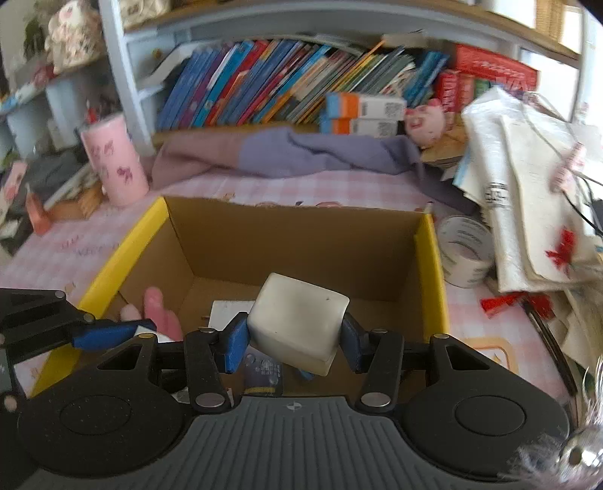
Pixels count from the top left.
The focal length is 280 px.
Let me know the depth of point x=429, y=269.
17 centimeters.
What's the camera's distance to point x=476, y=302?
26 centimeters.
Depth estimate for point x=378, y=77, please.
44 centimeters.
